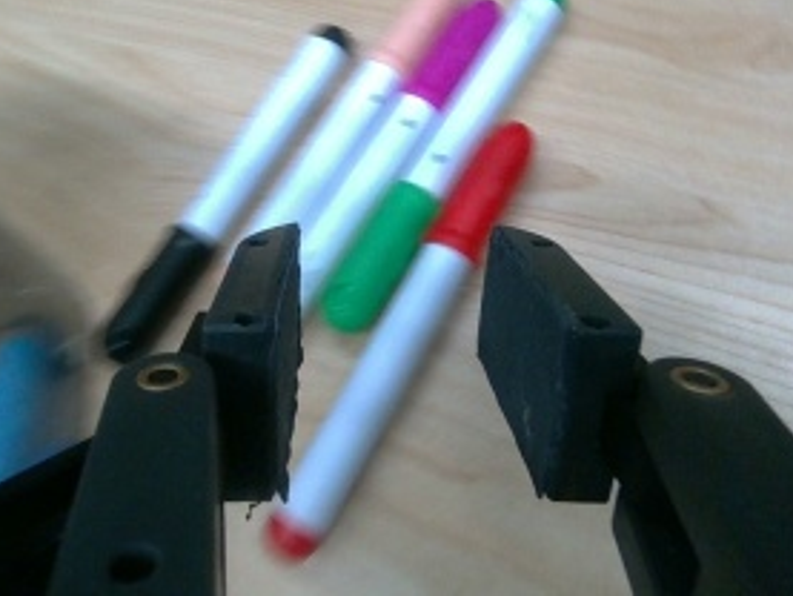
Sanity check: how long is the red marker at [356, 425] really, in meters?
0.13 m
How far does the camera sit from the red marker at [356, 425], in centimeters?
16 cm
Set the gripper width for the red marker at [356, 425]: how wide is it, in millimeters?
13 mm
